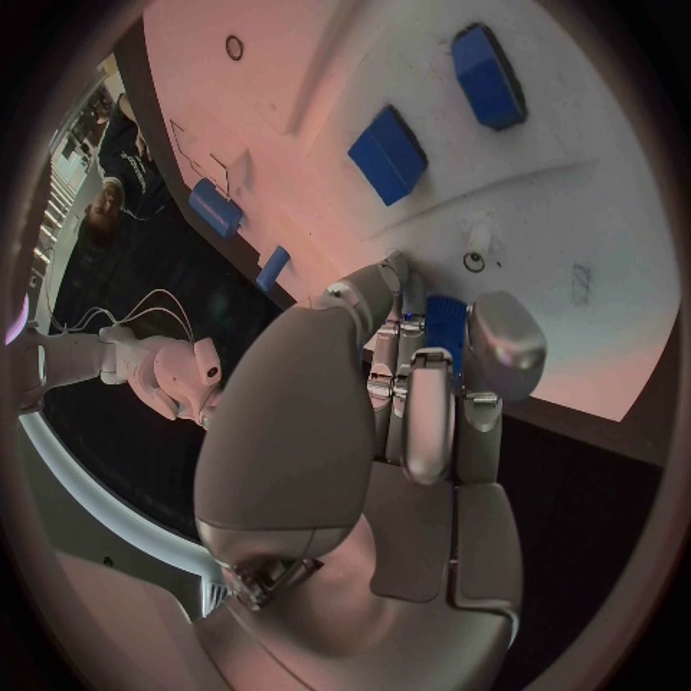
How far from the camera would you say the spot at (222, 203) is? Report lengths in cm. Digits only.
16.6
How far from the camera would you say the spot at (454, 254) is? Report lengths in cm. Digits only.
8.6
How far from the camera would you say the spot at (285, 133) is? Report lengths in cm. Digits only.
7.9
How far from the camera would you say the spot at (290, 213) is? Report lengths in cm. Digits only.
14.4
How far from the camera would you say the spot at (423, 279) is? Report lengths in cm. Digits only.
11.8
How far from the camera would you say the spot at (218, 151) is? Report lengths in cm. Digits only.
9.2
